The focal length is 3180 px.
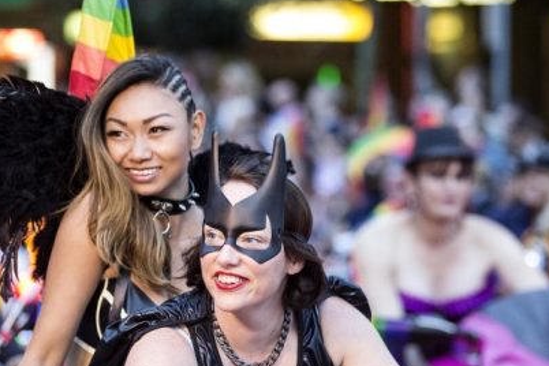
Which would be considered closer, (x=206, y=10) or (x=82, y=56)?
(x=82, y=56)

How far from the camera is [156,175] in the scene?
8395mm

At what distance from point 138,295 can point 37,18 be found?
59.1m

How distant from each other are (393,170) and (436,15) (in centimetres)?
2979

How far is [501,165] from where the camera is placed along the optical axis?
1062 inches

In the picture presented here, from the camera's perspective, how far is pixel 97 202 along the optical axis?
27.6 feet

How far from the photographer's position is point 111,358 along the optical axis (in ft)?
24.6

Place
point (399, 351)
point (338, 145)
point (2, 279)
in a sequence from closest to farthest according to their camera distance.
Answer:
point (2, 279)
point (399, 351)
point (338, 145)

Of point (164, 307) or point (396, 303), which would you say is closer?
point (164, 307)

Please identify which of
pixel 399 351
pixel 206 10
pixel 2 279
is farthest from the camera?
pixel 206 10

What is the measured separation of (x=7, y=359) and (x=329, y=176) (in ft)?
59.3

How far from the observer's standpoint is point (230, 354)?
7334 millimetres

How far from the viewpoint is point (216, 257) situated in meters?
6.99

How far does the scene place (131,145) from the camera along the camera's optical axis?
27.4 ft

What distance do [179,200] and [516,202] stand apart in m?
13.1

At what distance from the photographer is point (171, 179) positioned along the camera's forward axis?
8.47m

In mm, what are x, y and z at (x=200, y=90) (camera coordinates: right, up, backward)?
(-918, 1137, -39294)

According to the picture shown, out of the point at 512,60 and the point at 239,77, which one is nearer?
the point at 239,77

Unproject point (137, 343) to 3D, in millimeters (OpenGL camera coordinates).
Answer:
(-314, -368, -7285)

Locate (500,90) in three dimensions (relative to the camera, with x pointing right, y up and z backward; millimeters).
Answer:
(2717, 1108, -38265)

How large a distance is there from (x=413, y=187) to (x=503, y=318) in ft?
5.00

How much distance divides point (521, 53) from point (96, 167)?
38712 millimetres

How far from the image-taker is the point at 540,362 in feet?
37.9
